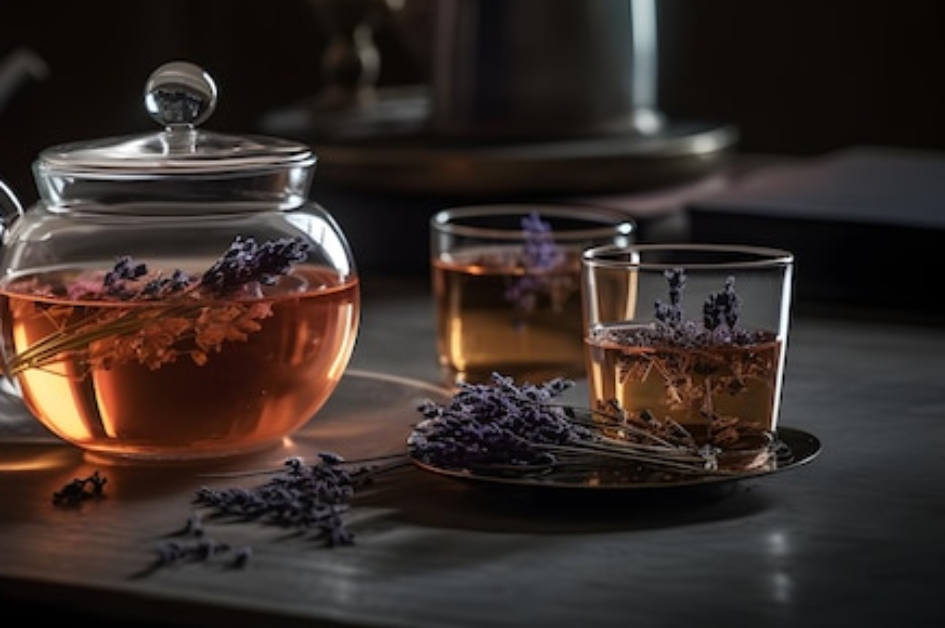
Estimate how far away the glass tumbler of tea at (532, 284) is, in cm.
105.3
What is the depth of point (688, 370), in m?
0.855
